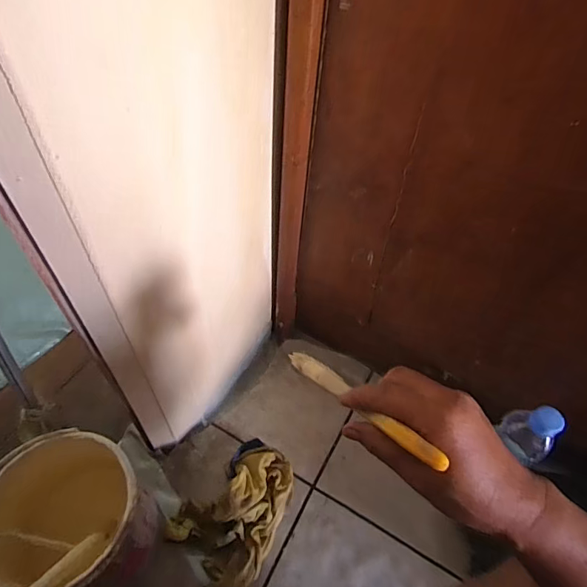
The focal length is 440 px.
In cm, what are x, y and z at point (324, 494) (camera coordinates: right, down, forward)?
(4.9, 32.0, 69.6)

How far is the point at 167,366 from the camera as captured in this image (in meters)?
0.558

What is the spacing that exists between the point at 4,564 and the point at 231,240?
19.31 inches

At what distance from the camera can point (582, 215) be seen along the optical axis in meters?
0.407

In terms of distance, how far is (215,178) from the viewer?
17.62 inches

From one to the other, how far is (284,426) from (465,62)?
1.949ft

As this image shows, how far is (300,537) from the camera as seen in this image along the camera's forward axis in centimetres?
66.0

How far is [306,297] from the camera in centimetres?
77.5

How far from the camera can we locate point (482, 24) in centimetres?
35.5

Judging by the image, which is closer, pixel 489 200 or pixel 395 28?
pixel 395 28

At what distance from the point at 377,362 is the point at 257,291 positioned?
25.9 cm

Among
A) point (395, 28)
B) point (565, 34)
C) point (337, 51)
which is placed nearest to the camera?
point (565, 34)

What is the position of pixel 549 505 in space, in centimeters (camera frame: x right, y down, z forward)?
(16.4, 13.7, 28.7)

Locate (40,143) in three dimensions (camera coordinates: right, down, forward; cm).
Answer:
(-15.4, -9.1, 25.9)

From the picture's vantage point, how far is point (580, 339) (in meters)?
0.498

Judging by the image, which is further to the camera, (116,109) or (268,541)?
(268,541)

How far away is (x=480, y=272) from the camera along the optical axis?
1.716 feet

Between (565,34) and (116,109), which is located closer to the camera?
(116,109)

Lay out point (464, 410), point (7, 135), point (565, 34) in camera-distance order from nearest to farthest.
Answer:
point (7, 135), point (464, 410), point (565, 34)

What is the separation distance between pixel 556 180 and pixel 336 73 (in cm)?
23.6

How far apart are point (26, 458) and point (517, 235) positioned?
0.699 meters

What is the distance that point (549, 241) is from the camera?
1.438 feet

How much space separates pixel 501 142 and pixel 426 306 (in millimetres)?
265
